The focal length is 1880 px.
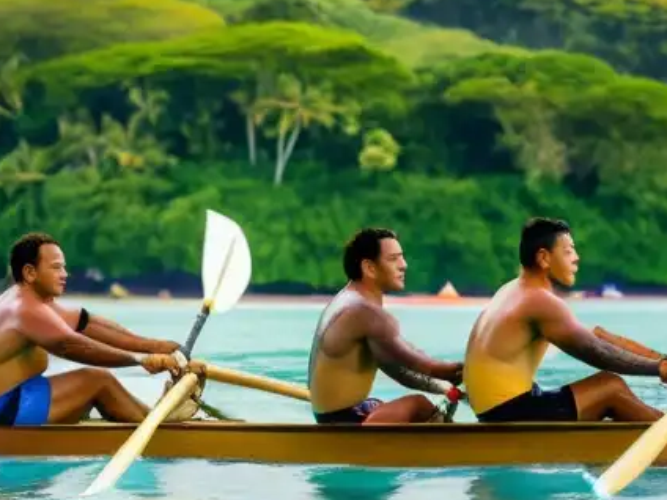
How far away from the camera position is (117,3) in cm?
4858

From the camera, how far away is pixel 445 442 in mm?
7562

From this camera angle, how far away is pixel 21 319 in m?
7.91

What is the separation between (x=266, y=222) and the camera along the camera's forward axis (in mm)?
40266

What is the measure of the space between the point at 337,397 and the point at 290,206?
33093 millimetres

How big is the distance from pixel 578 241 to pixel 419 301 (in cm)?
444

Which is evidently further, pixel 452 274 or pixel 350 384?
pixel 452 274

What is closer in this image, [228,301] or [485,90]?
[228,301]

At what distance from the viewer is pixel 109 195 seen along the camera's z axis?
1575 inches

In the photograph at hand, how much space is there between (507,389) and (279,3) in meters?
46.7

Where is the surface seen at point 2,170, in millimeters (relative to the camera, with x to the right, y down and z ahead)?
(-7086, -1700, 40796)

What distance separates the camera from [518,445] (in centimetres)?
746

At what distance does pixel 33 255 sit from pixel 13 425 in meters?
0.74

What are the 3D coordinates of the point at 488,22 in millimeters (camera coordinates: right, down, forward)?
(5219, -7656, 63312)

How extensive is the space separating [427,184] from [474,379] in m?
34.2

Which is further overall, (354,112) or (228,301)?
(354,112)

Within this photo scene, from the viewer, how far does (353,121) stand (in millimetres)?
42676

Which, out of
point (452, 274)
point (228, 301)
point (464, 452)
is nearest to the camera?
point (464, 452)

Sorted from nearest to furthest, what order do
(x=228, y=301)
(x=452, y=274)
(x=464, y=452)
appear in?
(x=464, y=452)
(x=228, y=301)
(x=452, y=274)

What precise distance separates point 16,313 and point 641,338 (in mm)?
16440

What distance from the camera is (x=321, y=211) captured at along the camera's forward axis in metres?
41.1

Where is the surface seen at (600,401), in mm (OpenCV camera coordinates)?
(1099, 626, 7710)

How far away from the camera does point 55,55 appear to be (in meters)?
47.2
